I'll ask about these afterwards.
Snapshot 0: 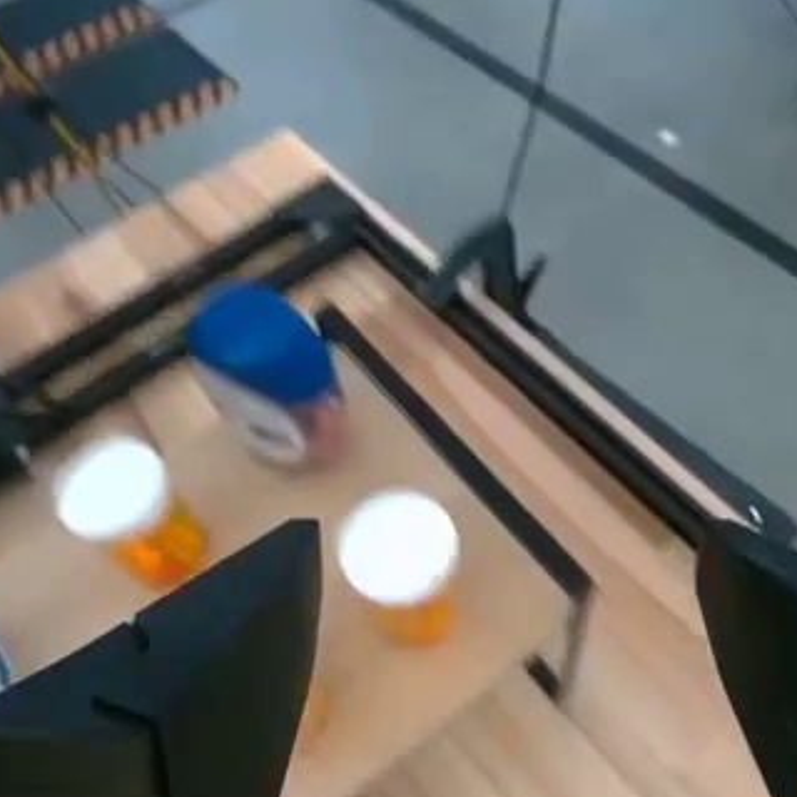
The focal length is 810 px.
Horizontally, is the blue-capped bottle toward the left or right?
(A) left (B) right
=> A
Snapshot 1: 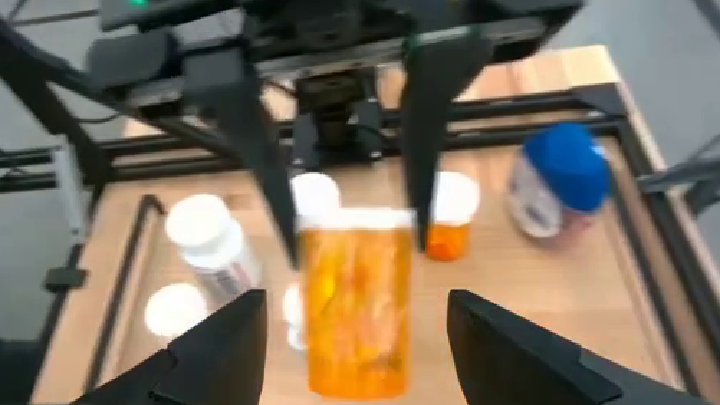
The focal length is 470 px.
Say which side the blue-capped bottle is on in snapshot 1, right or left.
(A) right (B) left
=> A
